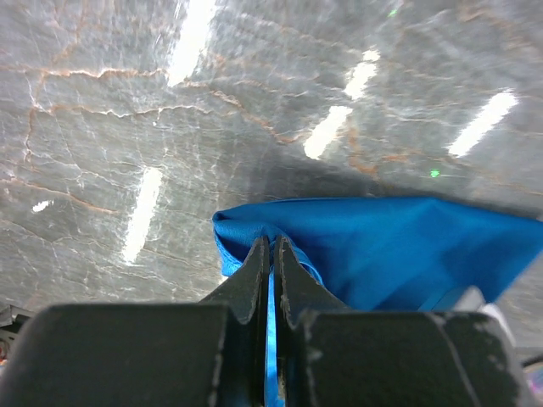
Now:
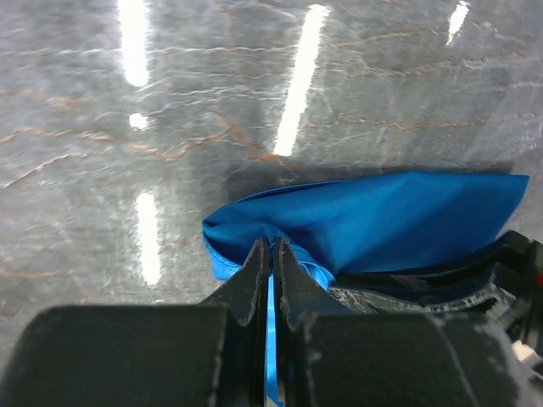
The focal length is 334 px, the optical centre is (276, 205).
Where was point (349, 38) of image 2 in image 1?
[493, 88]
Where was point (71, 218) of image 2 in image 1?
[161, 164]
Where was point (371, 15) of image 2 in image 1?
[520, 74]
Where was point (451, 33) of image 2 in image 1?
out of view
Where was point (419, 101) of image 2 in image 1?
[523, 163]
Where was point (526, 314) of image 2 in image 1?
moved
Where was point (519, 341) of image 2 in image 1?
out of view
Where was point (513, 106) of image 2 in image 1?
out of view
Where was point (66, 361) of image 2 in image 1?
on the gripper
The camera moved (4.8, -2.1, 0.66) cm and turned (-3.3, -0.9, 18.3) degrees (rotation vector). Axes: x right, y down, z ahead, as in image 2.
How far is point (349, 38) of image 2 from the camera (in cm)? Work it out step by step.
In image 1: (493, 88)
Lens distortion: small
Without the rotation = (493, 88) rotated by (3.3, 0.9, -18.3) degrees = (454, -1)
Shift in x = 454 - 349 = 105 px
Pixels from centre = 454 - 276 = 178 px
Depth = (focal length × move right - pixels from centre × move ahead) / shift = (334 × 4.8 - 178 × 0.66) / 105 = (1603.2 - 117.48) / 105 = 1485.72 / 105 = 14.1 cm
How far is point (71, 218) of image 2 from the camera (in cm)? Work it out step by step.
In image 1: (161, 164)
Lens distortion: small
Without the rotation = (161, 164) rotated by (3.3, 0.9, -18.3) degrees = (156, 182)
Shift in x = 156 - 71 = 85 px
Pixels from centre = 156 - 276 = -120 px
Depth = (focal length × move right - pixels from centre × move ahead) / shift = (334 × 4.8 - (-120) × 0.66) / 85 = (1603.2 - (-79.2)) / 85 = 1682.4 / 85 = 19.8 cm
